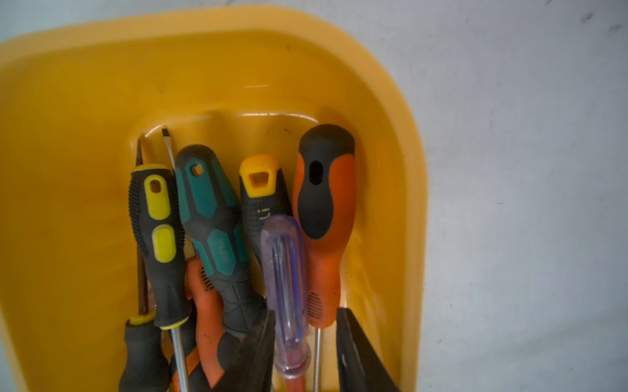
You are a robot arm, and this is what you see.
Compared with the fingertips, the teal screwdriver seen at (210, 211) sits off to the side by 47 millimetres to the left.
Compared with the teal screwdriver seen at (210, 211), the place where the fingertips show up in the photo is lower.
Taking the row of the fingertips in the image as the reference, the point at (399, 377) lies below it.
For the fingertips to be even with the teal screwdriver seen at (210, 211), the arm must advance 29 millimetres.
